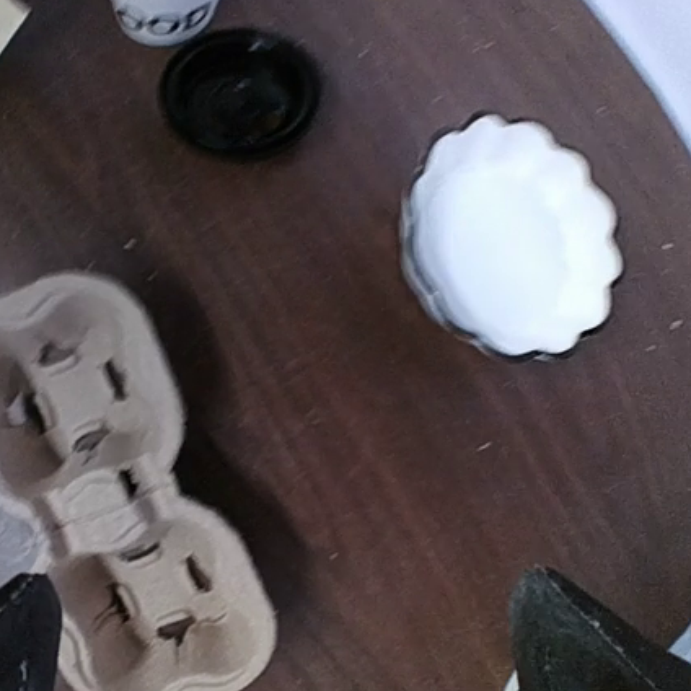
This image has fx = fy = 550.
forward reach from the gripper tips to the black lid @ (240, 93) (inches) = 11
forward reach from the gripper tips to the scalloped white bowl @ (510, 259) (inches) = 9
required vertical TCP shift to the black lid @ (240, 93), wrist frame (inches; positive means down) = -3
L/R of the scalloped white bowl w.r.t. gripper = right
